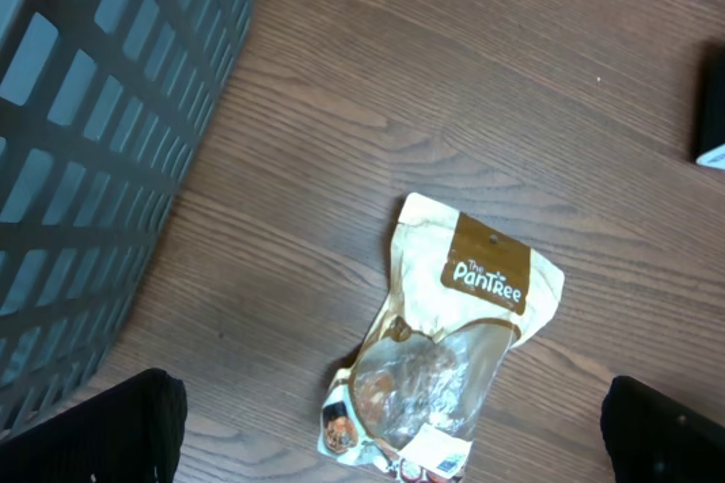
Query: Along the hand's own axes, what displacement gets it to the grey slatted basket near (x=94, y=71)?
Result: left: 110 mm, up: 57 mm and forward: 103 mm
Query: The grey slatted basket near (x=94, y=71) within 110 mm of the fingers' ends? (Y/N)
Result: N
